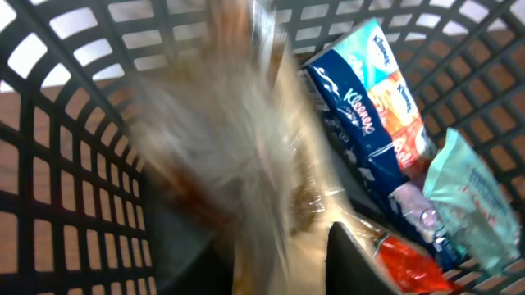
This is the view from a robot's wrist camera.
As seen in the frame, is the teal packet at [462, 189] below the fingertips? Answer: Nope.
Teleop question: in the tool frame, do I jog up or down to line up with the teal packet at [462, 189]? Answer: Down.
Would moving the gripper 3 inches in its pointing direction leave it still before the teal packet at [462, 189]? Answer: Yep.
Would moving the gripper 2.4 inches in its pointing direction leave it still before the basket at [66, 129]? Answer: Yep.
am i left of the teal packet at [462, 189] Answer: Yep.
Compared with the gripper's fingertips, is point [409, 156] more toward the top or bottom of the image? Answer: Top.
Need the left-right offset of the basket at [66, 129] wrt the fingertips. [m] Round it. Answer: 0.13 meters left.
